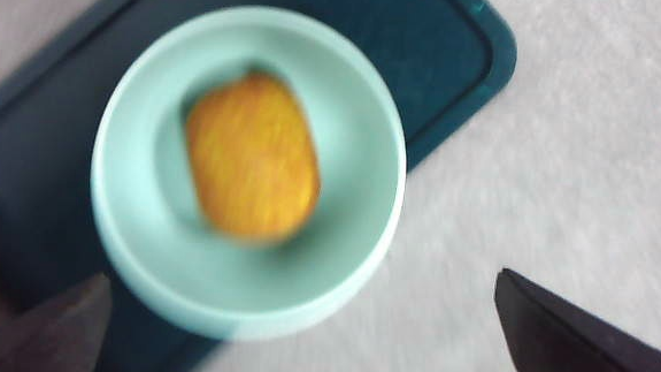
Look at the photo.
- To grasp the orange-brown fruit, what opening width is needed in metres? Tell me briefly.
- I'd estimate 0.053 metres.
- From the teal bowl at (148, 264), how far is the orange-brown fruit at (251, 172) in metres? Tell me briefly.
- It's about 0.055 metres.
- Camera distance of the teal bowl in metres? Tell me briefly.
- Somewhere near 0.211 metres.
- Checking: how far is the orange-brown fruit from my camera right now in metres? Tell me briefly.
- Roughly 0.215 metres.
